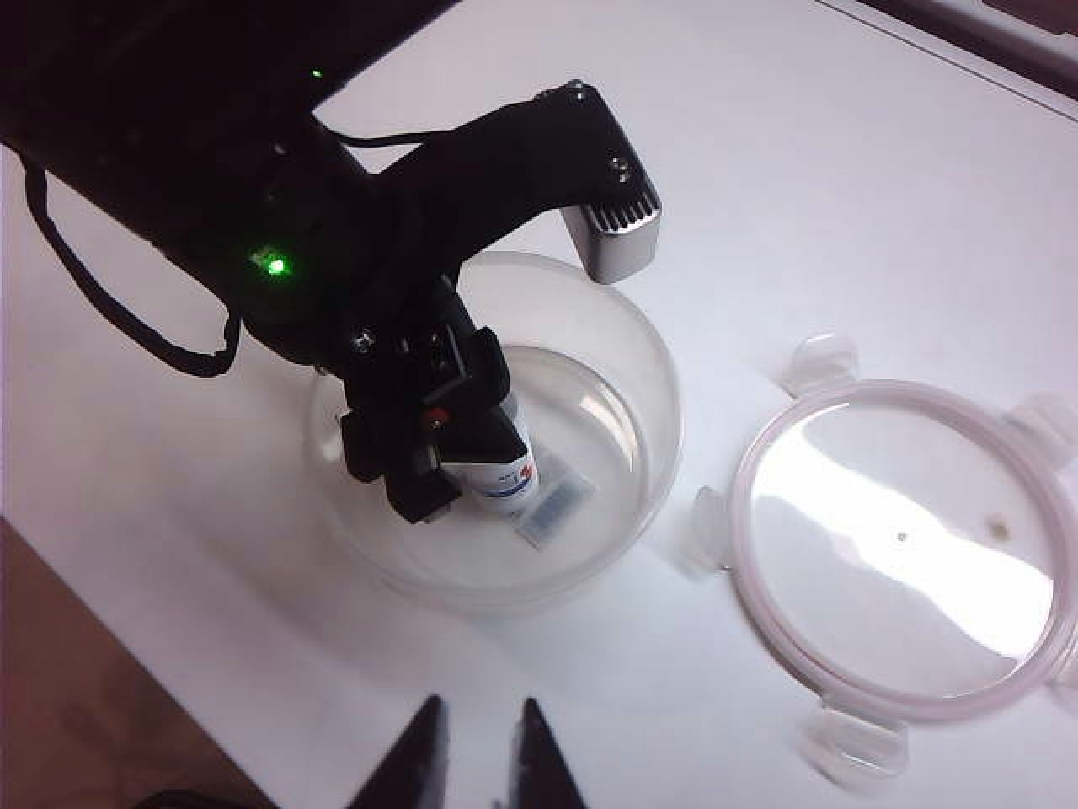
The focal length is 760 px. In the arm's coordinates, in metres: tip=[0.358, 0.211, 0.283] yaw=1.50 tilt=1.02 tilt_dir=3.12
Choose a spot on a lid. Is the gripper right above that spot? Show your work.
Lid: pixel (908, 565)
Going straight down, the gripper lands at: (569, 764)
Gap right in the picture: about 0.150 m
Gap up in the picture: about 0.085 m
Picture right, in the arm's axes = (cos(yaw), sin(yaw)) = (cos(1.50), sin(1.50)) = (0.071, 0.997)
Picture up, in the arm's axes = (-sin(yaw), cos(yaw)) = (-0.997, 0.071)
Move = gap right * picture right + gap up * picture up = 0.150 * (0.071, 0.997) + 0.085 * (-0.997, 0.071) = (-0.074, 0.156) m
Target = tip + move = (0.358, 0.211) + (-0.074, 0.156) = (0.284, 0.367) m
Distance to move = sqrt((-0.074)^2 + 0.156^2) = 0.173 m
Lined up (within 0.02 m)? 0.173 >= 0.02, so no
